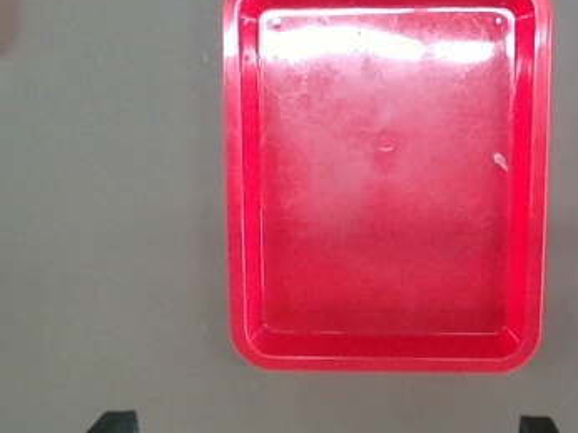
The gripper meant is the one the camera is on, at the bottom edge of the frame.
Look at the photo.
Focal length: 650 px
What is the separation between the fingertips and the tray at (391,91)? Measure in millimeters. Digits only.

418

